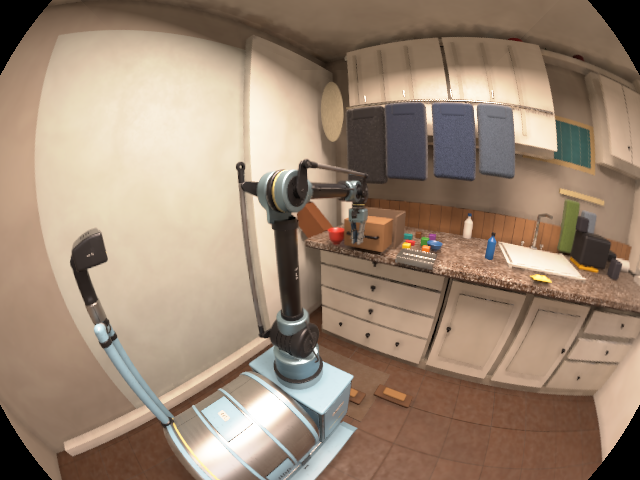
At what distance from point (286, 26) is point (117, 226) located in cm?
177.0

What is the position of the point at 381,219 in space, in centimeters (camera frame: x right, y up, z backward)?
(34.7, 11.6, -118.6)

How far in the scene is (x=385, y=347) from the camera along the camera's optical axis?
145.0 centimetres

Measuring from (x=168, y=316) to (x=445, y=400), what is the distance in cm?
186.4

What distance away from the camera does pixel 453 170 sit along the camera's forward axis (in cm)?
109.5

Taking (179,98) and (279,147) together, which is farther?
(279,147)

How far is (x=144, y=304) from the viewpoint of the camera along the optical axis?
89.5cm

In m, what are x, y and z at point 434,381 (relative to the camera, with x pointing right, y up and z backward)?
(0.831, -1.026, -1.184)

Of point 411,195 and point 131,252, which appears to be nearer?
point 131,252

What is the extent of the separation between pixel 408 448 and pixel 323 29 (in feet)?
9.547

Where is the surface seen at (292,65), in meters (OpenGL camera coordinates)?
(-0.223, 1.413, -1.349)

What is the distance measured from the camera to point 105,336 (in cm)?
29.1

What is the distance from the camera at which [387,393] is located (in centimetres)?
111.6

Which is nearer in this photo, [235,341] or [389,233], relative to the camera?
[389,233]

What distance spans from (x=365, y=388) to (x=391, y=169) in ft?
4.898

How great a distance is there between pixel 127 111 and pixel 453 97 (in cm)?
197.1

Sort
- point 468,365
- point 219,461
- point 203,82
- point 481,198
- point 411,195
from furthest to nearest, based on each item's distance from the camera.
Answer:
point 411,195 > point 481,198 > point 468,365 > point 203,82 > point 219,461

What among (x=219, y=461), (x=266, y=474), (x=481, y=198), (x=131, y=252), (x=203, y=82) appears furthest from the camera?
(x=481, y=198)

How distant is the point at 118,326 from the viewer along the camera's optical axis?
75.2 centimetres

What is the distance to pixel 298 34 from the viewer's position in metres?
1.201

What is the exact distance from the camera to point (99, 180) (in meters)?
0.618

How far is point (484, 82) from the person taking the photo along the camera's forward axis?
892 mm

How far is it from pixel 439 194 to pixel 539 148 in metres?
0.946
